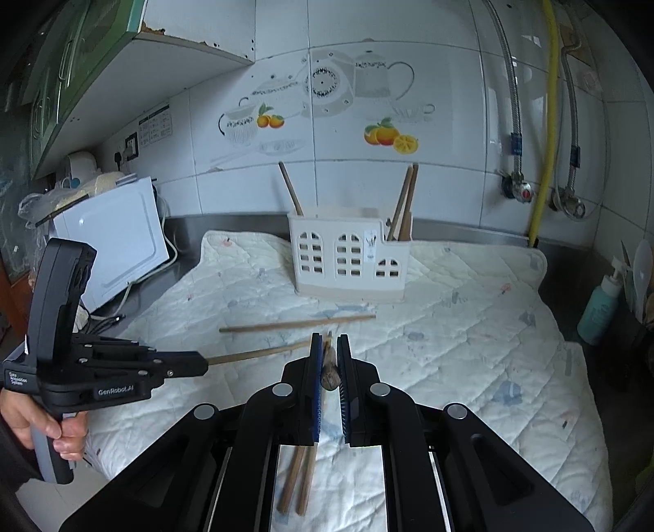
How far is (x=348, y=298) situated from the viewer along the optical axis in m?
0.420

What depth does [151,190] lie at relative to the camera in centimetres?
50.9

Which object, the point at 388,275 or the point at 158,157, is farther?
the point at 158,157

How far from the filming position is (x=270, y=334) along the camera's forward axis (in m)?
0.351

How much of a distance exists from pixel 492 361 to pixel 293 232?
1.148ft

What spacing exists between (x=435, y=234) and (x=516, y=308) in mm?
212

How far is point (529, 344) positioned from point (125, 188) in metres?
0.862

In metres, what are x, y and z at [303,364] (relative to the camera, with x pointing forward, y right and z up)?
(0.095, -0.009, -0.034)

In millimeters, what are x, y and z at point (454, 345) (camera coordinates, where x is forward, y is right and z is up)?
(309, 178, -93)

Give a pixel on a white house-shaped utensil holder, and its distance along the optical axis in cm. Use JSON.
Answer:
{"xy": [350, 260], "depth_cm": 38.7}

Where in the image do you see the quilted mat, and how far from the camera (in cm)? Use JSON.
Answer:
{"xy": [469, 327], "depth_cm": 33.6}

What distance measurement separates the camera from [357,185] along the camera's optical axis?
45.9cm

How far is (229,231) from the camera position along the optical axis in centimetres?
57.5

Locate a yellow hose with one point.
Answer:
(549, 150)

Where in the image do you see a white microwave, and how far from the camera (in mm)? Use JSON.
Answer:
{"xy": [119, 242], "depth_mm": 445}

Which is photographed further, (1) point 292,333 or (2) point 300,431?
(1) point 292,333

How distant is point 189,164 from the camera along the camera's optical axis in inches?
21.17

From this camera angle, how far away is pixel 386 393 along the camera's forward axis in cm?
7.7

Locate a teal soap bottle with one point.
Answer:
(601, 303)

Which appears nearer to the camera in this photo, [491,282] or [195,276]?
[491,282]

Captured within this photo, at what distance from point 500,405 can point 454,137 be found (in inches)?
16.68

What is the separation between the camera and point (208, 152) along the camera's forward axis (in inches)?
19.96
